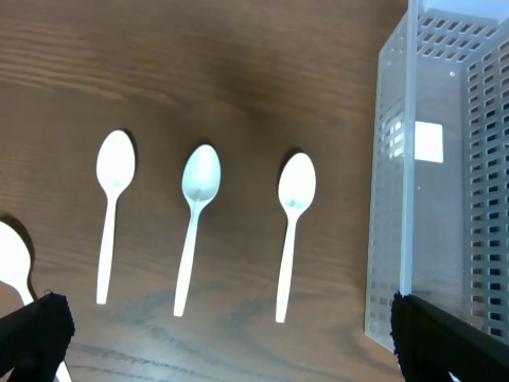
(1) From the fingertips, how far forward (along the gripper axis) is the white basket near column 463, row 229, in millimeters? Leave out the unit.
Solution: 236
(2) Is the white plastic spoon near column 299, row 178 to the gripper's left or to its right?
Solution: right
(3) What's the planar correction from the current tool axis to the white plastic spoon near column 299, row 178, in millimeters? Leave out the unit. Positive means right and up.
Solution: [73, -71]
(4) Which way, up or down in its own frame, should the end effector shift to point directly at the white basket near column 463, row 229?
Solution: down
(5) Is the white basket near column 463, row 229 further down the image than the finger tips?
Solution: No.
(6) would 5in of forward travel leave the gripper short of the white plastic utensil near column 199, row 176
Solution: Yes.
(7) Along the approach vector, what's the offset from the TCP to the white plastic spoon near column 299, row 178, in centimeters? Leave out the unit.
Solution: 25
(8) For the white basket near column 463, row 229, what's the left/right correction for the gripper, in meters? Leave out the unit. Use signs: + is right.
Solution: 0.25
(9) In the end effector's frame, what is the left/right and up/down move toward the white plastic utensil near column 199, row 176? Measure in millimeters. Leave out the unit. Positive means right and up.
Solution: [-27, -66]
